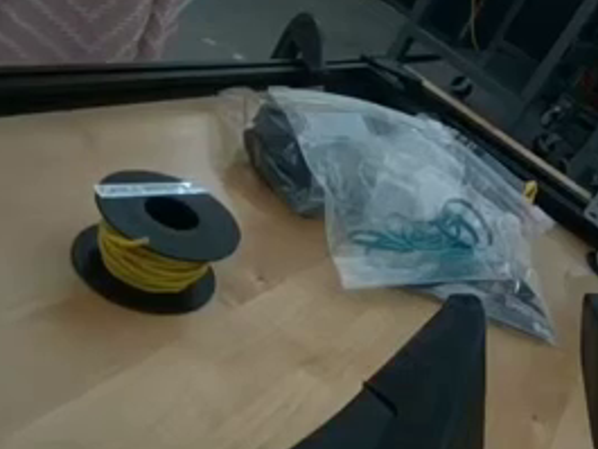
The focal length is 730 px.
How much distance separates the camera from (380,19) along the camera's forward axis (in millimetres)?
4761

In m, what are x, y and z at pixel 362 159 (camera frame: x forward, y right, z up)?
(0.516, 0.045, 0.046)

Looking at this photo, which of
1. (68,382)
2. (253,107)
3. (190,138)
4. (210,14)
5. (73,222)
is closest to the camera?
(68,382)

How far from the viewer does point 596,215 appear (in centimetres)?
73.1

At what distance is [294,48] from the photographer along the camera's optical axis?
2.383 feet

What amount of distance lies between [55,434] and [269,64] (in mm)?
439

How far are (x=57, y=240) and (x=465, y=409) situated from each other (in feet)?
1.058

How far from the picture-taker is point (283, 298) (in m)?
0.405

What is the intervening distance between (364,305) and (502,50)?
158.76 inches

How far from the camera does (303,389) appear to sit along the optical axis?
354mm

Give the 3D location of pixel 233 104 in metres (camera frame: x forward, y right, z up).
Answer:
(0.585, -0.047, 0.092)

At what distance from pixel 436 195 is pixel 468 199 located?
0.042m

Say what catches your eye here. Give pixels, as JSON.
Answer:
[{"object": "rubber bands", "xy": [432, 231]}]

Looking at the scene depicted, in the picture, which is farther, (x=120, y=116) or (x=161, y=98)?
(x=161, y=98)

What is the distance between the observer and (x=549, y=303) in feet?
1.792

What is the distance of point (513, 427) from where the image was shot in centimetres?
39.4

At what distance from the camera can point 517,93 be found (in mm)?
3623
